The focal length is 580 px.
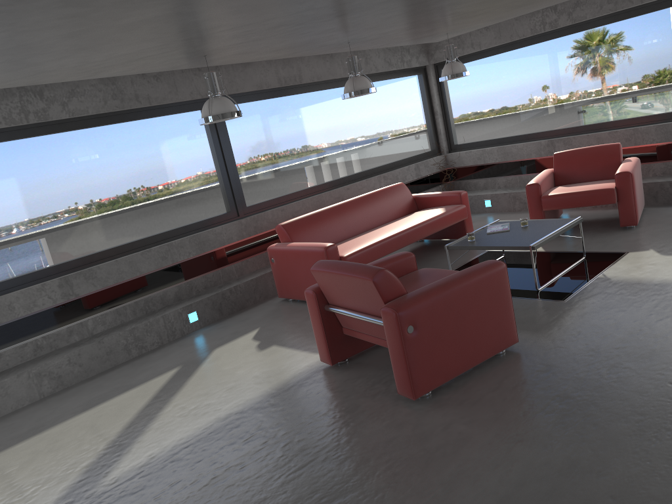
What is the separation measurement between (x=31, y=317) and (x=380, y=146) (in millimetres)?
5491

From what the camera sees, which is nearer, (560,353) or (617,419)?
(617,419)

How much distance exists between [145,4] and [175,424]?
2.80m

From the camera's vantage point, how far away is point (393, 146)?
30.3 ft

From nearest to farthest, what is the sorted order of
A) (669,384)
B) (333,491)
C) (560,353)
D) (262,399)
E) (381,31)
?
(333,491)
(669,384)
(560,353)
(262,399)
(381,31)

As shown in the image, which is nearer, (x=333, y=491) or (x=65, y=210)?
(x=333, y=491)

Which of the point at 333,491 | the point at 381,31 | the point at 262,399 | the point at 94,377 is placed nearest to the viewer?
the point at 333,491

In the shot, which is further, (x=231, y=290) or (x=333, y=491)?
(x=231, y=290)

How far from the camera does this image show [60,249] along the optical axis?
19.3 ft

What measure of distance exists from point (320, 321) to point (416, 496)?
1.82 meters

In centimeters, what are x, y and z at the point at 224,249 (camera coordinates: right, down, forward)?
(-134, -3, 700)

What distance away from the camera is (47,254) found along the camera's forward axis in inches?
228

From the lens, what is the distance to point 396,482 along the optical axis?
9.82 feet

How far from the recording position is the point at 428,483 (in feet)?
9.61

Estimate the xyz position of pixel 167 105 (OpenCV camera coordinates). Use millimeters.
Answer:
(-1899, -1647, 6566)

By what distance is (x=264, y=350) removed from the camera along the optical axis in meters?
5.30

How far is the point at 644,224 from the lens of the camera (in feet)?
21.9

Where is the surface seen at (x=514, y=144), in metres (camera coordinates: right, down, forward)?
(2.77, -1.68, 9.06)

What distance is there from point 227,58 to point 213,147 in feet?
5.58

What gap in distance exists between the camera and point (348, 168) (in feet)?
28.1

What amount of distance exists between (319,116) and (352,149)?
2.48 ft

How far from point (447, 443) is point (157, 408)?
242cm

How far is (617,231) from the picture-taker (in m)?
6.58
